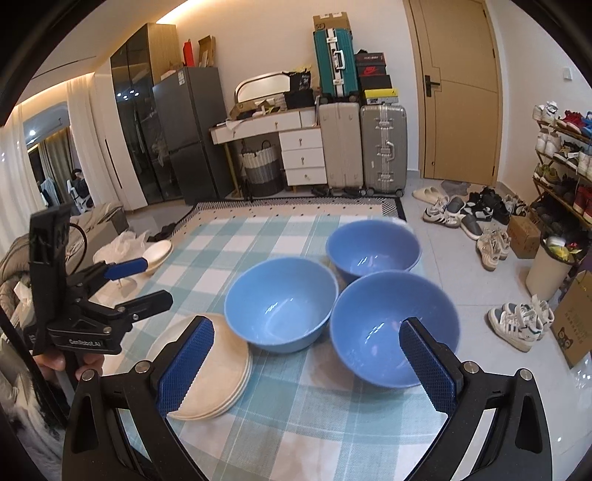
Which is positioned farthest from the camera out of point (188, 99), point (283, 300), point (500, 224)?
point (188, 99)

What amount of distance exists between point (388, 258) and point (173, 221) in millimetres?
2227

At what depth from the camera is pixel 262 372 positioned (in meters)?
0.31

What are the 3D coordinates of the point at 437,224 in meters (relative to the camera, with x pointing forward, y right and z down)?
(1.321, 0.871, -0.217)

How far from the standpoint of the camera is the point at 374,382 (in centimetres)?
20.0

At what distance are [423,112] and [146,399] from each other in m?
2.34

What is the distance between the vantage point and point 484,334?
0.68m

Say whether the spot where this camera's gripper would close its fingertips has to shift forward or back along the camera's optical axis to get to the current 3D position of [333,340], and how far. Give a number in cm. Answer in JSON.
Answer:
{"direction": "forward", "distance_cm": 11.6}

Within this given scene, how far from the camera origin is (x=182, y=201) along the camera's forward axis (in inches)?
91.09

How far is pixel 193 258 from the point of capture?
582 millimetres

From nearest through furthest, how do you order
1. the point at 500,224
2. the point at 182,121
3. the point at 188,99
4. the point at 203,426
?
the point at 203,426 → the point at 500,224 → the point at 188,99 → the point at 182,121

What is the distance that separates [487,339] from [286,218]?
910mm

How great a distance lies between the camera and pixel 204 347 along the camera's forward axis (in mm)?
99

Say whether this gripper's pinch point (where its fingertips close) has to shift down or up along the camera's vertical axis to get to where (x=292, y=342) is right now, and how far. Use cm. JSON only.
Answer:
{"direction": "down", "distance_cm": 6.6}

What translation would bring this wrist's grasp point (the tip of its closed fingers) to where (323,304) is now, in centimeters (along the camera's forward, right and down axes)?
(21.6, 2.4, 3.7)

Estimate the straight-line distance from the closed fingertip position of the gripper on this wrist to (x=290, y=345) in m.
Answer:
0.16

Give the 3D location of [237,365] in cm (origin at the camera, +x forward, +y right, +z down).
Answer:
(30.8, -10.6, 16.7)

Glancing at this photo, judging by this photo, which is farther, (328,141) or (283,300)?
(328,141)

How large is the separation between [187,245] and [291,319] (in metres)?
0.47

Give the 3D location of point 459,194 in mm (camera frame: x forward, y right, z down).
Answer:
(1639, 1364, -555)

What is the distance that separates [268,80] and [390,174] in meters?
1.43

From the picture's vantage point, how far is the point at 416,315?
0.980ft

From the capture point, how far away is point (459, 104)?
1.39 meters

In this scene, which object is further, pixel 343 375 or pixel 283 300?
pixel 283 300

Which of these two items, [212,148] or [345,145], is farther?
[212,148]

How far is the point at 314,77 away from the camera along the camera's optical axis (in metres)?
1.43

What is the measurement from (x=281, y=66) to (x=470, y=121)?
1875 millimetres
